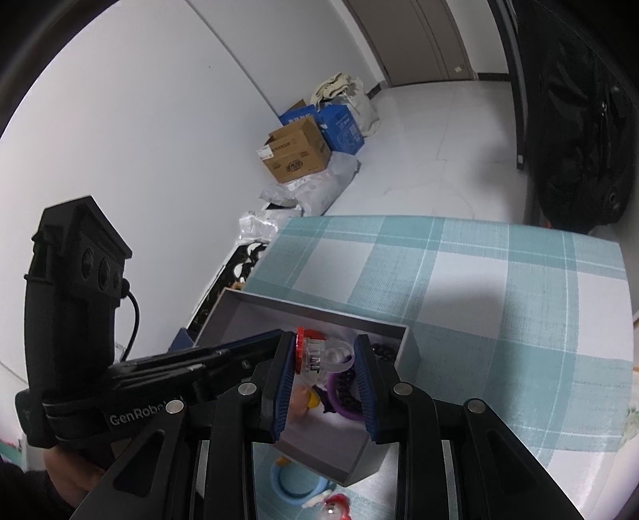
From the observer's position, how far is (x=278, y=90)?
41.46 inches

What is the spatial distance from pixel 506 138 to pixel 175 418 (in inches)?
53.92

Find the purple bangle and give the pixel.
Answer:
[344, 404]

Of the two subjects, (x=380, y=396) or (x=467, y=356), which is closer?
(x=380, y=396)

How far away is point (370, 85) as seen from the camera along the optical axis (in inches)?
66.67

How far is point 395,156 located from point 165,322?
4.291 ft

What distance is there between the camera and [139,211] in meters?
0.720

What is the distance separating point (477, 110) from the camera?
1024mm

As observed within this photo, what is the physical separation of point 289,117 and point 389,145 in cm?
54.6

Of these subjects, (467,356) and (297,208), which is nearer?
(467,356)

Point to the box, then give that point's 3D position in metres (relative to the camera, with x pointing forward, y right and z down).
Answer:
[320,316], at (0.176, -0.005, 0.028)

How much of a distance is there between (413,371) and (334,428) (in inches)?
3.01

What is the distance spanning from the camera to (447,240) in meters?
0.220

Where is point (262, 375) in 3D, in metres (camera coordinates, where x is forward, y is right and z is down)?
(0.086, -0.024, 0.037)

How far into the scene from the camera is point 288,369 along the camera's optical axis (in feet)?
0.311

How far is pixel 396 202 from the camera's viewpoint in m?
0.898

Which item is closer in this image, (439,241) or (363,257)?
(439,241)

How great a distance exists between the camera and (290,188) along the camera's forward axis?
3.509ft

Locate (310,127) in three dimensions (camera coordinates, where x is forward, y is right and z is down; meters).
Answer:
(0.935, -0.072, -0.651)
